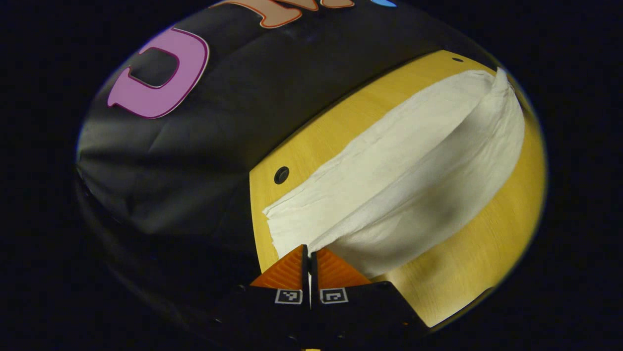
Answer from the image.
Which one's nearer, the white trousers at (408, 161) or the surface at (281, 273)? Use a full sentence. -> In the depth comparison of the white trousers at (408, 161) and the surface at (281, 273), the closer one is the surface at (281, 273).
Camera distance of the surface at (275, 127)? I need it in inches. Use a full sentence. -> Looking through the camera, the surface at (275, 127) is about 13.7 in away.
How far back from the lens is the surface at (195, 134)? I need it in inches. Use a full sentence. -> The depth of the surface at (195, 134) is 11.4 in.
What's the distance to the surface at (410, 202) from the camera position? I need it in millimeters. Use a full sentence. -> The surface at (410, 202) has a depth from the camera of 147 mm.
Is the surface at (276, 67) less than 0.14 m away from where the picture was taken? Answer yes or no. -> No.
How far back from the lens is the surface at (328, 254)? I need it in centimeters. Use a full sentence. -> In camera coordinates, the surface at (328, 254) has a depth of 11.4 cm.
